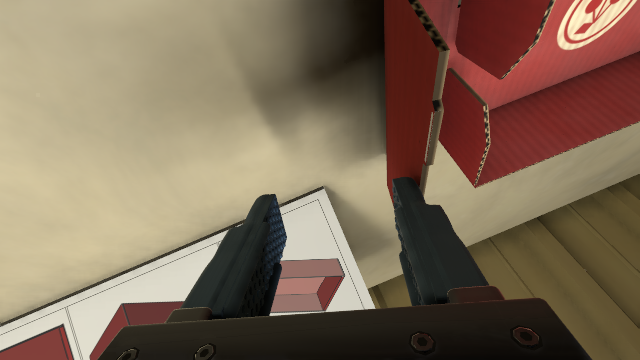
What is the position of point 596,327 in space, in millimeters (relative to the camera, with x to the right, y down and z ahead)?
(475, 253, 504)

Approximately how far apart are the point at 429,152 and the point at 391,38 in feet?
0.176

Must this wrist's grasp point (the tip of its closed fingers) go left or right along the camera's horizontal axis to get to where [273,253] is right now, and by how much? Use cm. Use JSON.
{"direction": "left", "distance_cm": 3.0}

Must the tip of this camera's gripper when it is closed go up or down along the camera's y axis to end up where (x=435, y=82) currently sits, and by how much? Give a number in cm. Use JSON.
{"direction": "up", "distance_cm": 4.4}

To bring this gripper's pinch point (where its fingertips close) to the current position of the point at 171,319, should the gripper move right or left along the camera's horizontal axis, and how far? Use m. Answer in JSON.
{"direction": "left", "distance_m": 0.050}

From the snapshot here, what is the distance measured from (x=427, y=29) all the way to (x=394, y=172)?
0.366ft

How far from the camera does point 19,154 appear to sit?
0.531 feet

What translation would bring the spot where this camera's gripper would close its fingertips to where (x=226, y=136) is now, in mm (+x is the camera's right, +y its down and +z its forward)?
(-71, -45, 45)

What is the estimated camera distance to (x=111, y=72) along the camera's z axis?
146mm

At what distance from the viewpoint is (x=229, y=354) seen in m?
0.059

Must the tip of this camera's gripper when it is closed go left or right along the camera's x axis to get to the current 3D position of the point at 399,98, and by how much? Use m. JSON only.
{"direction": "right", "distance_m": 0.027}

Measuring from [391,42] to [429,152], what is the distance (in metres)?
0.053

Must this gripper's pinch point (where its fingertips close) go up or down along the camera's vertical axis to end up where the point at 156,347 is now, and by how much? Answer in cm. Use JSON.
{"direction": "down", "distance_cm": 2.1}

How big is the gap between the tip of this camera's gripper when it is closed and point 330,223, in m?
0.116

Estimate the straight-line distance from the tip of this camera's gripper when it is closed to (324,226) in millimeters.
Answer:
117

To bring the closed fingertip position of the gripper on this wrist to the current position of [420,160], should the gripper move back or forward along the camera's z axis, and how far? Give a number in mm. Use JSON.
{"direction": "back", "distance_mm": 33}

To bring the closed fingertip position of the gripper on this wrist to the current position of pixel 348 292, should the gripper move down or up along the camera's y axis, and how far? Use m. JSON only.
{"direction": "down", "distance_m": 0.084}

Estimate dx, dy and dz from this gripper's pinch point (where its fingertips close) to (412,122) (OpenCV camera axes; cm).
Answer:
(2.9, -3.9, -3.3)

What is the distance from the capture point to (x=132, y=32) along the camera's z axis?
13.6 cm

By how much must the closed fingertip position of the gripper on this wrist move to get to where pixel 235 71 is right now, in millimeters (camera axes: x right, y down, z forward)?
(-56, -77, 13)
